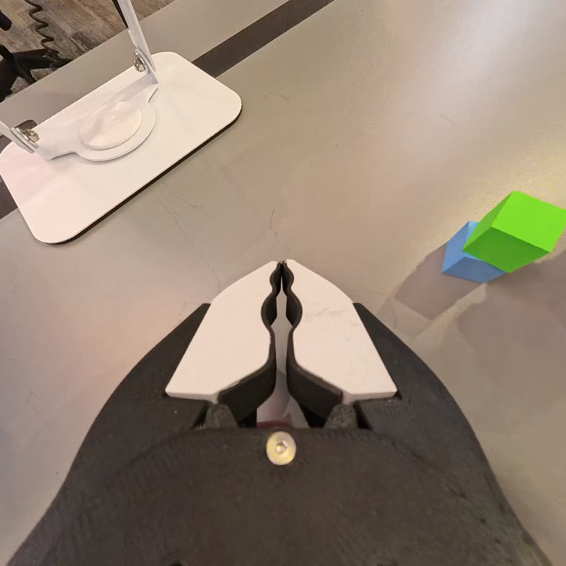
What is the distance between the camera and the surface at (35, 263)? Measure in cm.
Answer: 19.9 cm.
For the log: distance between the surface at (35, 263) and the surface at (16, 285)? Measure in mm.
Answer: 21 mm.
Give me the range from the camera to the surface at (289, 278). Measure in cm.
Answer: 11.3 cm.
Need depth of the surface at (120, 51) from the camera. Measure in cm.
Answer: 29.9 cm.
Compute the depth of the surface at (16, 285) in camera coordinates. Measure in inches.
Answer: 7.6 in.
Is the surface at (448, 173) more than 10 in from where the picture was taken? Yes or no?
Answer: No.
